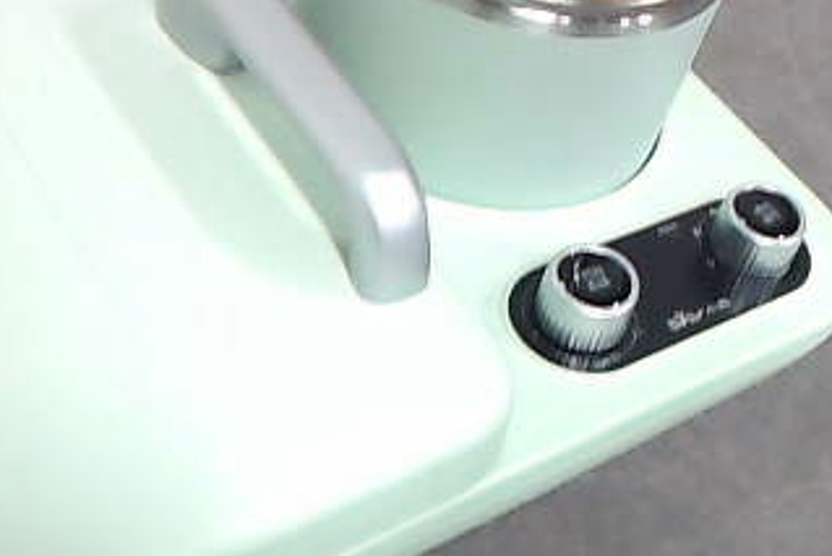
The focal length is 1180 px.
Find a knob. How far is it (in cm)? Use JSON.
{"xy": [588, 288], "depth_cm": 39.8}
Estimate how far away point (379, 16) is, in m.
0.385
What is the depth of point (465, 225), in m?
0.428
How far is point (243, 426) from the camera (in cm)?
31.7
